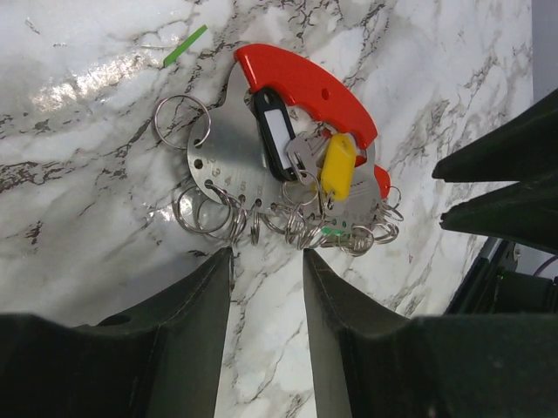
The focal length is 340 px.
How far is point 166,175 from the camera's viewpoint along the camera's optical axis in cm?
14.4

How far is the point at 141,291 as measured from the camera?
0.467ft

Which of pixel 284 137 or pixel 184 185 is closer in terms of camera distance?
pixel 184 185

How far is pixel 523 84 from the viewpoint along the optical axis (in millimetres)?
482

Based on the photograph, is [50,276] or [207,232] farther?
[207,232]

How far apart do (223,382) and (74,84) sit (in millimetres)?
152

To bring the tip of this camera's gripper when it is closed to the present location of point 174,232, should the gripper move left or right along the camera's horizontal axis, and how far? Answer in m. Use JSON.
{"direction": "left", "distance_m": 0.040}

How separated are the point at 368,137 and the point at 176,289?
17.1 cm

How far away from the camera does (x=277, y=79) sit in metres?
0.171

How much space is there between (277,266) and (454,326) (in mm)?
163

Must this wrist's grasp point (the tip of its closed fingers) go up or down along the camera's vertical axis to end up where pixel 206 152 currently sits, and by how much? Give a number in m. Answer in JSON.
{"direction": "up", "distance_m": 0.045}

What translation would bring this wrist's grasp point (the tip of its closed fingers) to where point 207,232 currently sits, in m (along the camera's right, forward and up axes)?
(-0.028, 0.011, 0.009)

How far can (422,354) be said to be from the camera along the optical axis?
33mm

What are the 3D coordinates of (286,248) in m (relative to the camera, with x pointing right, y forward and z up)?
(0.003, 0.197, -0.020)

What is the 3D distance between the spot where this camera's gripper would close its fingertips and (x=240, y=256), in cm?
3.0

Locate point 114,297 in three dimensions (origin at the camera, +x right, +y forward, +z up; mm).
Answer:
(-66, 135, -34)

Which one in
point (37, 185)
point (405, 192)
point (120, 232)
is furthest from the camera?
point (405, 192)

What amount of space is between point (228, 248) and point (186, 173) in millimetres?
42

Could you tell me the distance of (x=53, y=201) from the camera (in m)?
0.118

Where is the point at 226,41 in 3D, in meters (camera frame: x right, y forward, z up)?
(-0.025, 0.156, 0.079)

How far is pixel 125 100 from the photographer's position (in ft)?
0.426

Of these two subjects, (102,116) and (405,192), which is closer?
(102,116)

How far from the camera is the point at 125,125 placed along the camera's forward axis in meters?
0.131

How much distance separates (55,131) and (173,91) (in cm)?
4.8

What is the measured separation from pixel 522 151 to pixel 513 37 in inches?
14.99

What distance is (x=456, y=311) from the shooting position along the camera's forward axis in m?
0.385

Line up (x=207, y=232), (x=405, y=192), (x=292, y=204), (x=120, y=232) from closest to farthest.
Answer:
(x=120, y=232)
(x=207, y=232)
(x=292, y=204)
(x=405, y=192)
